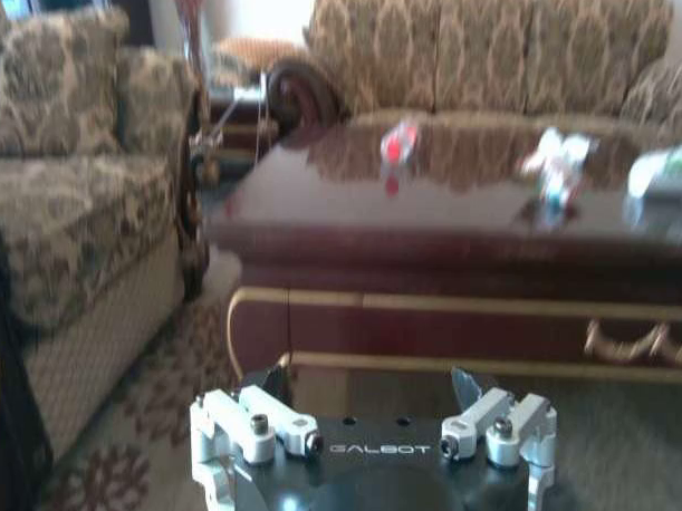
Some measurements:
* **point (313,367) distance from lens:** 26.5 in
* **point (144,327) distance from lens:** 46.5 in
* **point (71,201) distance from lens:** 33.3 in
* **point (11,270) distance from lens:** 28.1 in
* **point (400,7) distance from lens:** 85.1 in
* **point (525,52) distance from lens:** 84.8 in
